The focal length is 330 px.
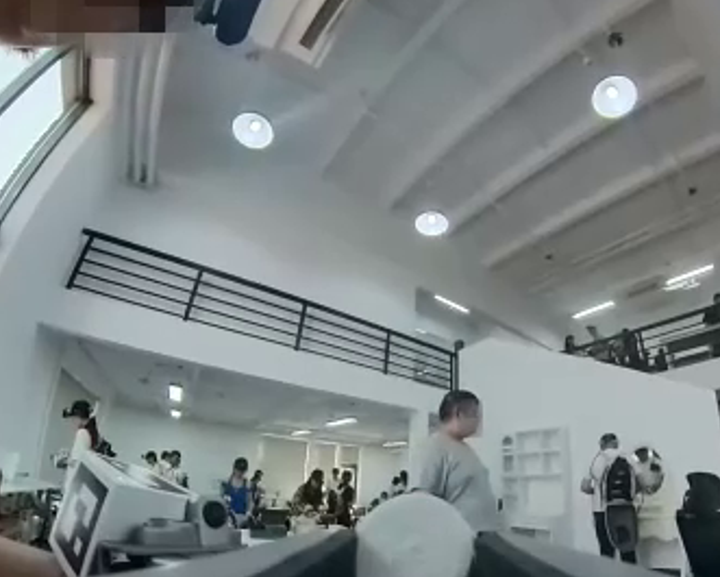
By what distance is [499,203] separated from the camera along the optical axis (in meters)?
6.057

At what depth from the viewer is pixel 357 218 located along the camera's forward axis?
638.4 centimetres

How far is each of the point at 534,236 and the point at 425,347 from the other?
3.234 m

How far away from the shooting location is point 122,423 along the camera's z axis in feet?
18.417

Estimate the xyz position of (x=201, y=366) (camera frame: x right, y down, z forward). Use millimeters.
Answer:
(-2123, 944, 4166)

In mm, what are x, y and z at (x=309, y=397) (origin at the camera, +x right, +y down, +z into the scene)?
(-834, 1689, 5046)

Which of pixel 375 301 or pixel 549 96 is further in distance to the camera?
pixel 375 301

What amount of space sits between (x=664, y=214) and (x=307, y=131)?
6.610 metres

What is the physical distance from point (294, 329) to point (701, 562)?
16.370ft

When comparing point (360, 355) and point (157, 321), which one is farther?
point (360, 355)

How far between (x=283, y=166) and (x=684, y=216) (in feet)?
24.522

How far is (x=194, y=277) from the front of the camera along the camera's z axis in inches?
178.32

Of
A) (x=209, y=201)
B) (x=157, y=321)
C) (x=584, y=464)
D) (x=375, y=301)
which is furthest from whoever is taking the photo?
(x=375, y=301)

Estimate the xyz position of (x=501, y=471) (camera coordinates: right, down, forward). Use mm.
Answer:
(2095, 2706, 4077)

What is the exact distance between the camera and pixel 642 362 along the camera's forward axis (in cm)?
407.6

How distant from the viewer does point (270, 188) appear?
5786mm

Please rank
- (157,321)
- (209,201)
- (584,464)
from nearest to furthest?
(584,464) < (157,321) < (209,201)

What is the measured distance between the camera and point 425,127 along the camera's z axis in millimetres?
5108

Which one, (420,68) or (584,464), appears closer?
(584,464)

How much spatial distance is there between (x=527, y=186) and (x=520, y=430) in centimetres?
432.8

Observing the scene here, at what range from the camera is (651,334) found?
4.244 m

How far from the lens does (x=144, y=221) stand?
179.55 inches

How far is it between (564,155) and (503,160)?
1.036 m
